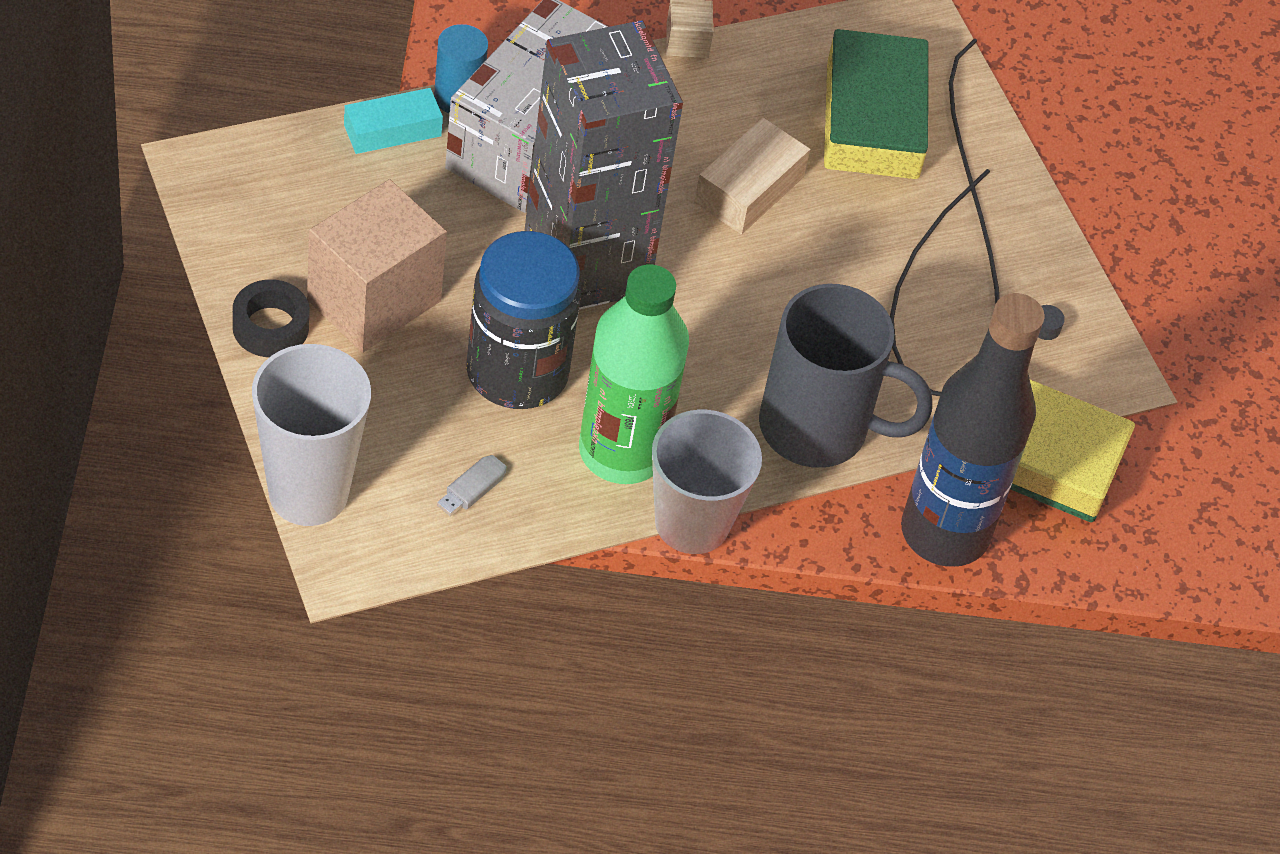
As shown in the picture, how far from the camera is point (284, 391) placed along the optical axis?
1890 mm

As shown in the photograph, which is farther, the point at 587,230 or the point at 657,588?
the point at 657,588

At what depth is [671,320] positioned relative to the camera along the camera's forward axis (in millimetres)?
1863

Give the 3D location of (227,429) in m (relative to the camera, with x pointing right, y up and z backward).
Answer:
(-0.388, -0.002, -2.843)

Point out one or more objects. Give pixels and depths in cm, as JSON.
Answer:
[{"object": "jar", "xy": [523, 320], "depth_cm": 191.7}, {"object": "cylinder", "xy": [457, 60], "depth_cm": 209.2}]

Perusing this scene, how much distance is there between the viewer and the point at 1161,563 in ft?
6.497

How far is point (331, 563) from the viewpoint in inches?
75.21

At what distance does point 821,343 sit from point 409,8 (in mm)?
1292

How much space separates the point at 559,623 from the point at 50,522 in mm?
465

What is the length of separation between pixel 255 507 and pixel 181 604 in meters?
0.124

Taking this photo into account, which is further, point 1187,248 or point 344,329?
point 1187,248

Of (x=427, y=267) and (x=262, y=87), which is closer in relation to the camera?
(x=427, y=267)

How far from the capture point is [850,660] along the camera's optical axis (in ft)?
9.080

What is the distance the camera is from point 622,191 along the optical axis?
6.420 ft

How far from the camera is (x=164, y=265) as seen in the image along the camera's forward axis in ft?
9.670

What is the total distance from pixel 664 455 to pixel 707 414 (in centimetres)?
3.8

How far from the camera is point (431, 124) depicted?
83.09 inches

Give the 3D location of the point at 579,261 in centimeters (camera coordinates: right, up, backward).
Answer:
(-4.0, 11.0, -200.3)
